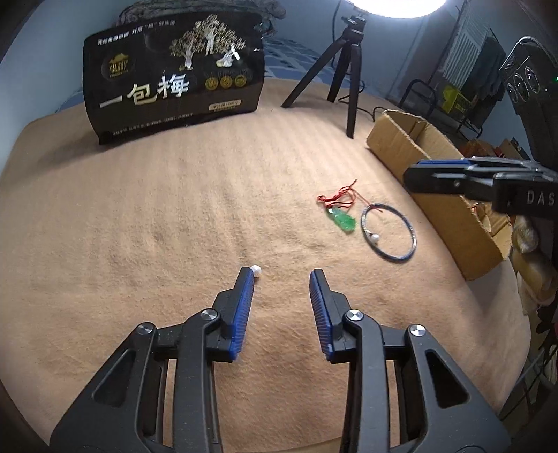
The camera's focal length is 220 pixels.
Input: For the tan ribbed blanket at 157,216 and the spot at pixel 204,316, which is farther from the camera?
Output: Looks like the tan ribbed blanket at 157,216.
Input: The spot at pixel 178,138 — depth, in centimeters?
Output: It's roughly 22.4 cm from the lens.
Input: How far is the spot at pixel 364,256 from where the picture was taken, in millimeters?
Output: Around 181 mm.
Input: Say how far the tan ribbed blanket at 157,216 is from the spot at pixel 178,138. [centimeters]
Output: They're about 11.4 cm apart.
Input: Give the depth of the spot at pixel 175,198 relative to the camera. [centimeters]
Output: About 17.7 cm.
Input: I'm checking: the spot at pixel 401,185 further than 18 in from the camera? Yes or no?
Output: no
